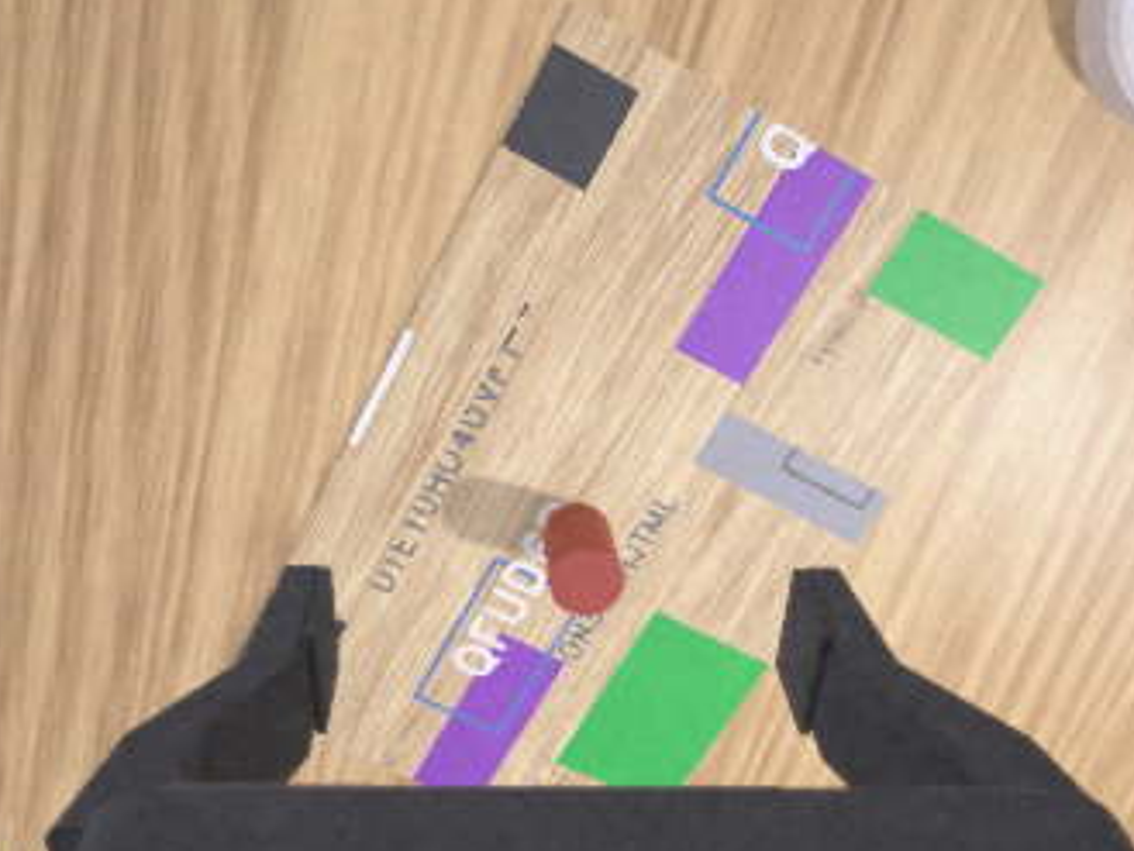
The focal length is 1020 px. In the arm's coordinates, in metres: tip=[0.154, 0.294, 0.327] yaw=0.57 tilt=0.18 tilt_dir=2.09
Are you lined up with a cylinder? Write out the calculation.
Cylinder: pixel (580, 559)
Where the gripper would land: (513, 288)
Offset right in the picture ≈ 0.024 m
Offset up in the picture ≈ -0.092 m
Picture right, in the arm's axes = (cos(yaw), sin(yaw)) = (cos(0.57), sin(0.57)) = (0.842, 0.540)
Picture up, in the arm's axes = (-sin(yaw), cos(yaw)) = (-0.540, 0.842)
Move = offset right × picture right + offset up × picture up = 0.024 × (0.842, 0.540) + (-0.092) × (-0.540, 0.842) = (0.070, -0.065) m
Goal = tip + move = (0.154, 0.294) + (0.070, -0.065) = (0.224, 0.229) m
Length of the move = √(0.070² + (-0.065)²) = 0.096 m
Lined up (within 0.02 m)? 0.096 ≥ 0.02, so no
